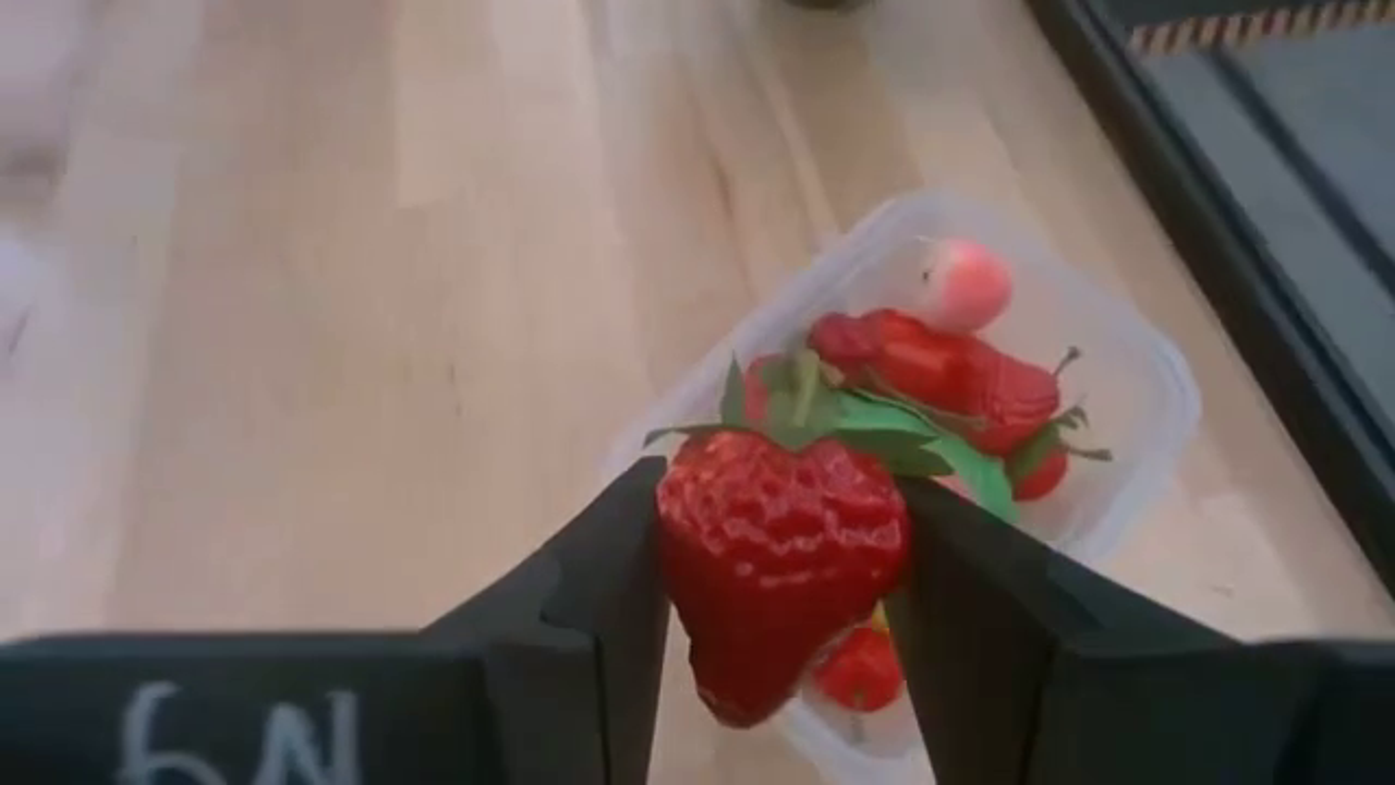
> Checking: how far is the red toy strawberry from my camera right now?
83 millimetres.
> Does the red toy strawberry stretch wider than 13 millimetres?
Yes.
